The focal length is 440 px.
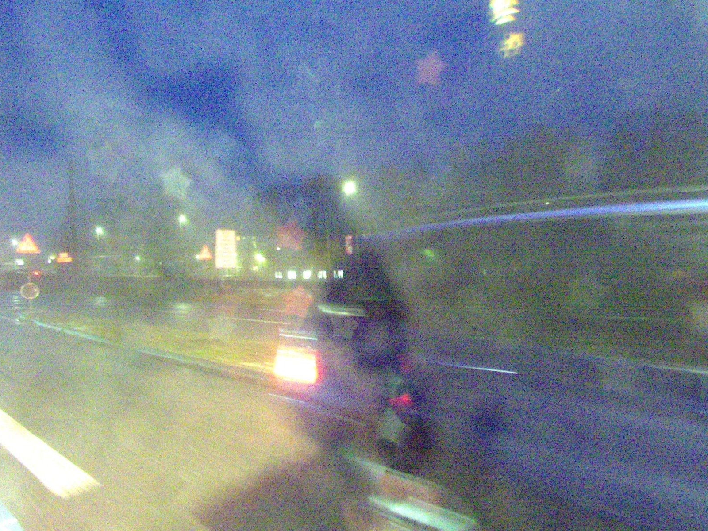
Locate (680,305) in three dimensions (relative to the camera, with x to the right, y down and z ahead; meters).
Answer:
(1.09, 0.13, 1.57)

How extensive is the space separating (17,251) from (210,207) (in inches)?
347

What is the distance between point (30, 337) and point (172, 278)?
1620 inches

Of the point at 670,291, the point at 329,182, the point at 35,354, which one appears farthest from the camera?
the point at 329,182

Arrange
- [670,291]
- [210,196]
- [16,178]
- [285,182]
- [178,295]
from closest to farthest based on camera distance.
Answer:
[670,291] < [16,178] < [210,196] < [178,295] < [285,182]

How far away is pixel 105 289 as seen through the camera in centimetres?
3187

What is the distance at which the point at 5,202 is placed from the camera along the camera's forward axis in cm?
1595

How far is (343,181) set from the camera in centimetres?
5789

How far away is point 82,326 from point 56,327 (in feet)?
2.11

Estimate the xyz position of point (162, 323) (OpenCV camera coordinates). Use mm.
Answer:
(-5961, 1743, 13308)

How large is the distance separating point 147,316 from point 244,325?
5338 mm

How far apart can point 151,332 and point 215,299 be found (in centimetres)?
1156

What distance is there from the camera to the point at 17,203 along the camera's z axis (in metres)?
16.1

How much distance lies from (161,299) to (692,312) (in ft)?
81.9

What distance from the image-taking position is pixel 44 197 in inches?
664

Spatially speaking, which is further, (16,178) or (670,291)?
(16,178)

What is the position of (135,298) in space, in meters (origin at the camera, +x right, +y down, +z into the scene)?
(-13.06, 1.90, 25.42)

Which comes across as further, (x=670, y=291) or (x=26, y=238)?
(x=26, y=238)

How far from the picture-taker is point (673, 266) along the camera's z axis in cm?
160

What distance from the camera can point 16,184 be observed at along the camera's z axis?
1605 centimetres

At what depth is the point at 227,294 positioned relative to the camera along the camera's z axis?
2278 centimetres

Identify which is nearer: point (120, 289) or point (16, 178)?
point (16, 178)

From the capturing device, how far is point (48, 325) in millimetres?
12078
